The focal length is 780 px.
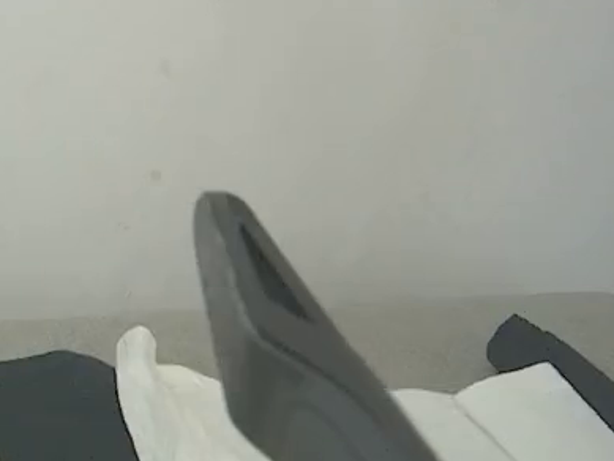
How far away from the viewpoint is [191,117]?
59.8cm

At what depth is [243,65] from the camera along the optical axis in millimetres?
598

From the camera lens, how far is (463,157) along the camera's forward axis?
757 mm

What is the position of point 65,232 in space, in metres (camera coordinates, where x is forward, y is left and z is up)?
(0.590, 0.182, -0.006)

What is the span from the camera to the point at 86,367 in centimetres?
41.1

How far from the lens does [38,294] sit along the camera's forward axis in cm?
60.4

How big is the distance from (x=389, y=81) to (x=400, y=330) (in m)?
0.222

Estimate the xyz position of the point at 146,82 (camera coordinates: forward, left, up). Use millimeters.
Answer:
(563, 114, 106)

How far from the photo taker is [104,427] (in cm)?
37.0

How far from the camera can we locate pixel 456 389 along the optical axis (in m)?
0.495

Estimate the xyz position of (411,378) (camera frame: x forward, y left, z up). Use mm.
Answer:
(491, -53, -81)

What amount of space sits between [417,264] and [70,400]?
18.31 inches

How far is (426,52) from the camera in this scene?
680mm

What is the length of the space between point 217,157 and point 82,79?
0.134 metres

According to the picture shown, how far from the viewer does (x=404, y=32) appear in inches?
25.94

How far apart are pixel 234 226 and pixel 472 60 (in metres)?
0.640

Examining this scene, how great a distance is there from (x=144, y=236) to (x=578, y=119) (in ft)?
1.385

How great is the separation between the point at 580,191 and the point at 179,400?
0.563 m
